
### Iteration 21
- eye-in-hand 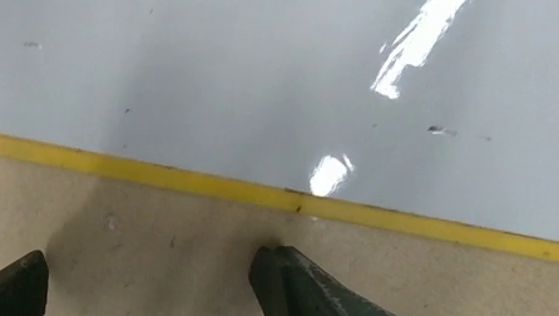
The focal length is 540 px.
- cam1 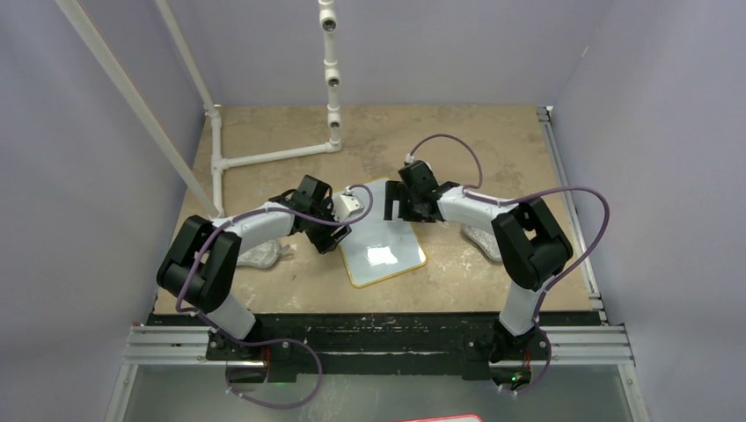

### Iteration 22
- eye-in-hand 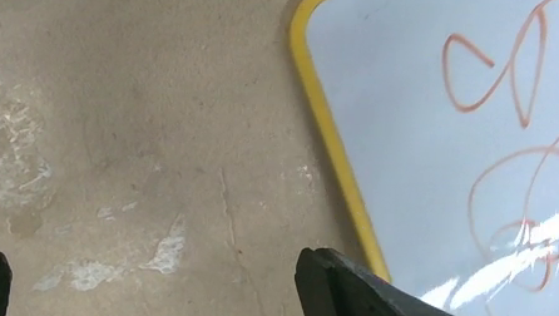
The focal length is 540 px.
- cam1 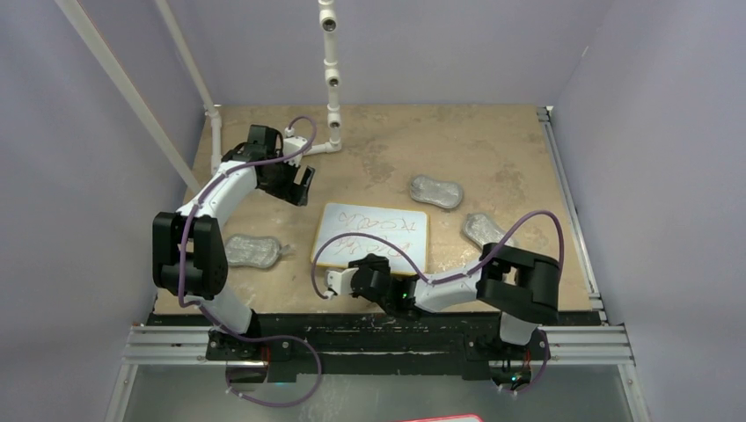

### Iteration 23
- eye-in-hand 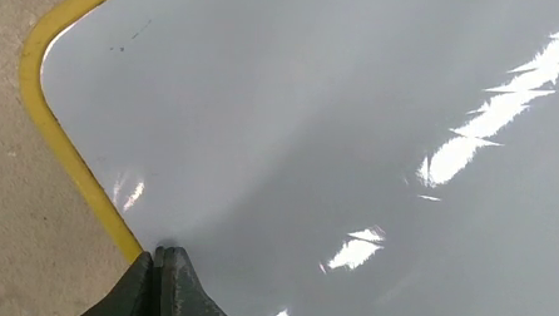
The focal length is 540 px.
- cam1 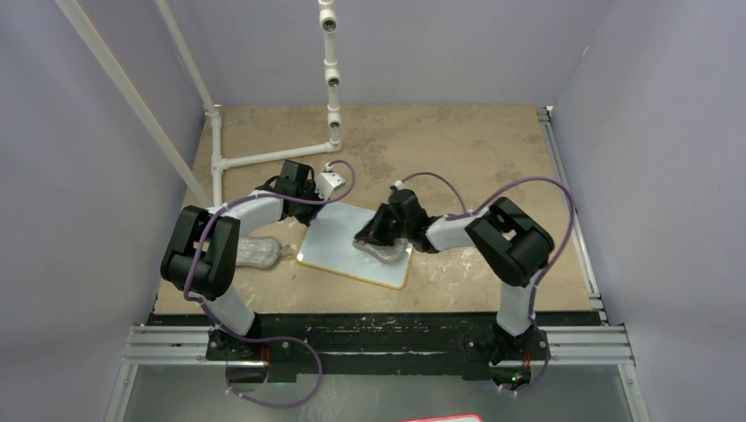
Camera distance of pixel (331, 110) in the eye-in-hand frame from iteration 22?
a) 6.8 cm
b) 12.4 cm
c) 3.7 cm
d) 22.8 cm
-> d
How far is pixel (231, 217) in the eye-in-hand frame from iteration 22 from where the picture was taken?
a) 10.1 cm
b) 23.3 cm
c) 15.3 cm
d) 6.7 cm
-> b
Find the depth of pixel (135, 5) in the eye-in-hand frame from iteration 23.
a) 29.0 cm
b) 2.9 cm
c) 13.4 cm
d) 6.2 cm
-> c
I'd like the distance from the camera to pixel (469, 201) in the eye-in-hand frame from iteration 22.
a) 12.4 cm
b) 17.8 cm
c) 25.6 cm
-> c
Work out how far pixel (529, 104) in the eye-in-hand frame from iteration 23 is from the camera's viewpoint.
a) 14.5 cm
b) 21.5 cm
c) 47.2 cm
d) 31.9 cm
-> a
